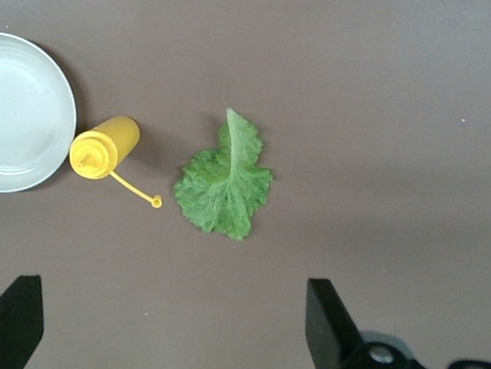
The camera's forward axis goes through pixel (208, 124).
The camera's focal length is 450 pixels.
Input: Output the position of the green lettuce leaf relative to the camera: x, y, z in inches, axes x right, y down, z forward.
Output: 0.7, 3.1, 22.1
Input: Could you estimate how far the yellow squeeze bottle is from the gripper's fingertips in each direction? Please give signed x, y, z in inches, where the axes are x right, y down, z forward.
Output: -3.5, -1.5, 10.4
